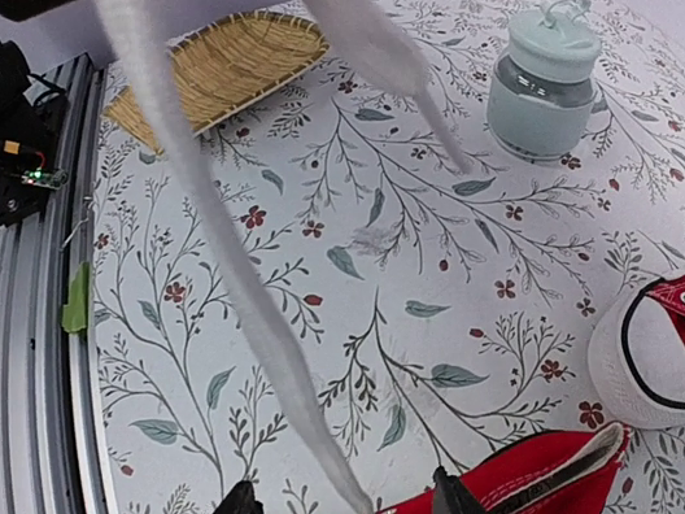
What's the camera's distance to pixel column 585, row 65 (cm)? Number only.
24.4

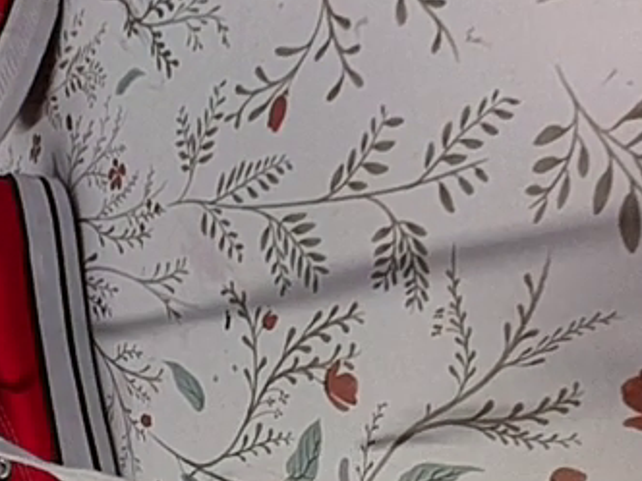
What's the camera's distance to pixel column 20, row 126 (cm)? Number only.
35.2

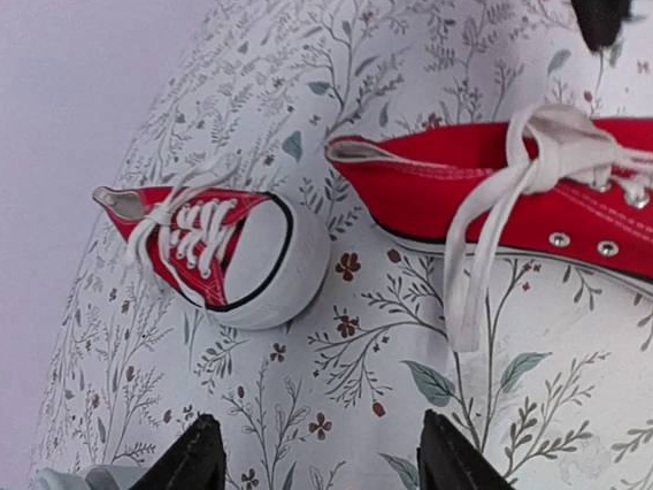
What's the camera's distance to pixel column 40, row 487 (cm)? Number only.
15.7

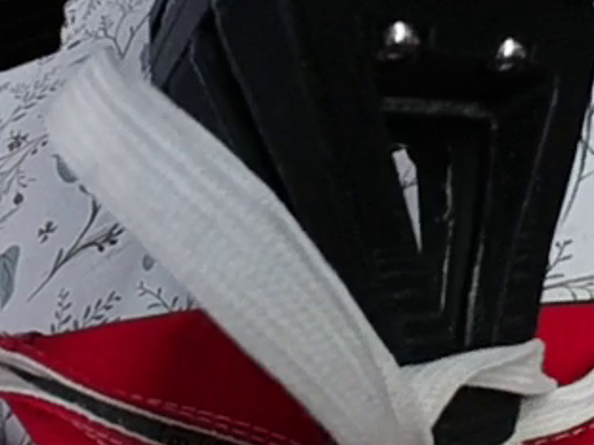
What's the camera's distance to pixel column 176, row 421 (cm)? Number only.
13.2

